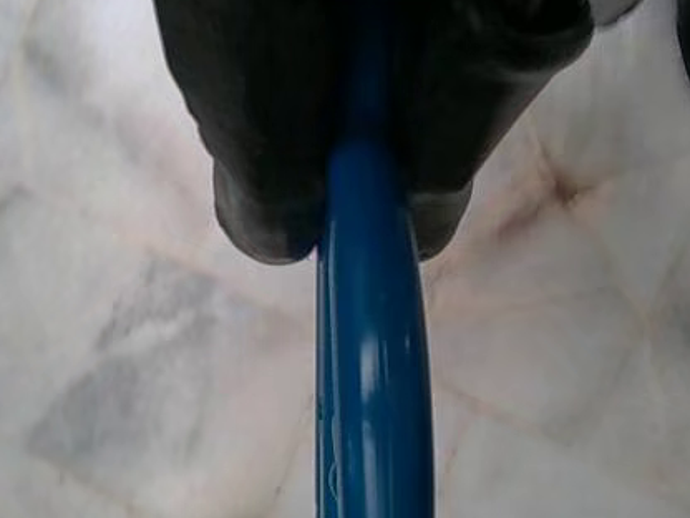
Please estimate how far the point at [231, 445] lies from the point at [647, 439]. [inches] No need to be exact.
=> Approx. 16 in
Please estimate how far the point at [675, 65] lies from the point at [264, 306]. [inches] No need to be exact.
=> Approx. 18 in
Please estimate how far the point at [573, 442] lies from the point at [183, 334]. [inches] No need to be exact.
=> Approx. 15 in
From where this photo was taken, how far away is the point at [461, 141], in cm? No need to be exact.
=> Approx. 7 cm
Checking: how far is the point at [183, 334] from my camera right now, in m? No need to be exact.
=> Approx. 0.64 m
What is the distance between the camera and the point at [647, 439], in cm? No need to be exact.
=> Approx. 64 cm
